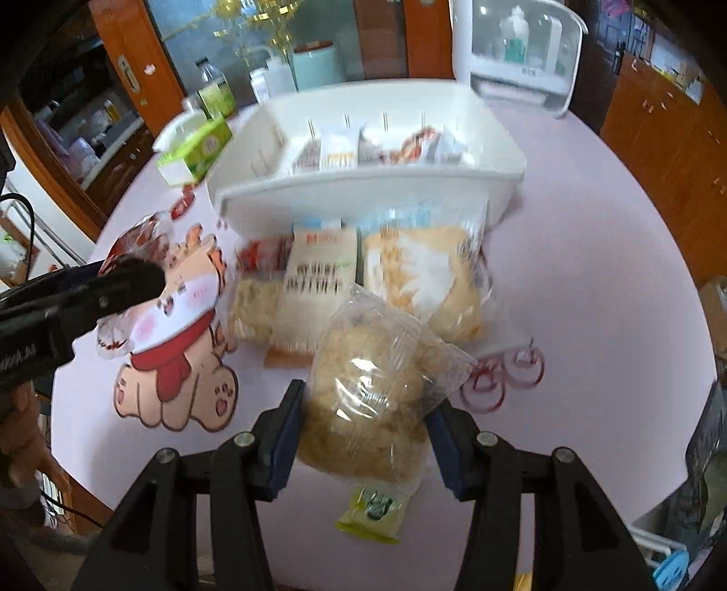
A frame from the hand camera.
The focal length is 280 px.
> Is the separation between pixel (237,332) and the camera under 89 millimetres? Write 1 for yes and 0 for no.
0
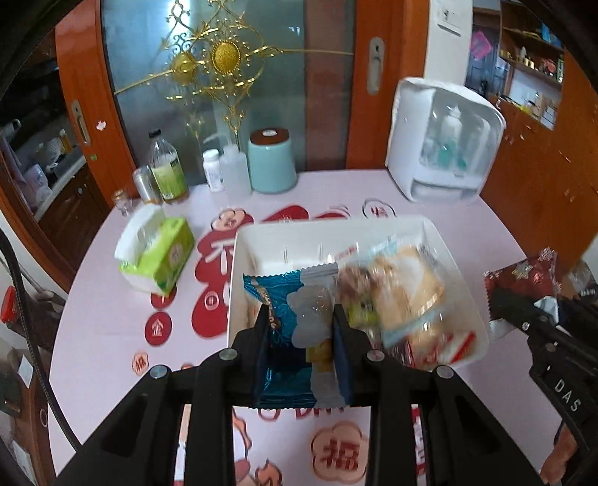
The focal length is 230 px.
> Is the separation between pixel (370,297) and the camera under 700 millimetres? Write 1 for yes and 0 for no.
1
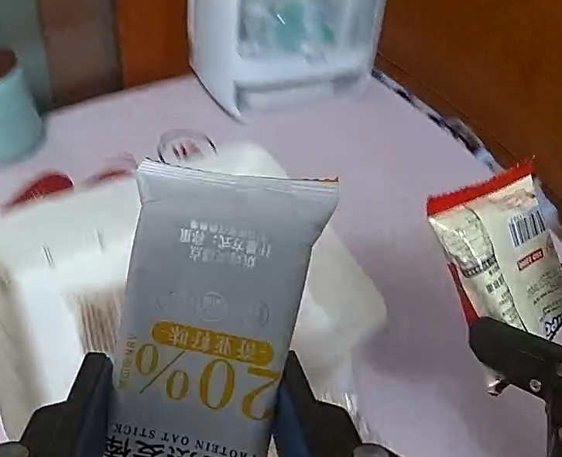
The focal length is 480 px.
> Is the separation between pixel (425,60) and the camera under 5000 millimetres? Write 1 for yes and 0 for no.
1
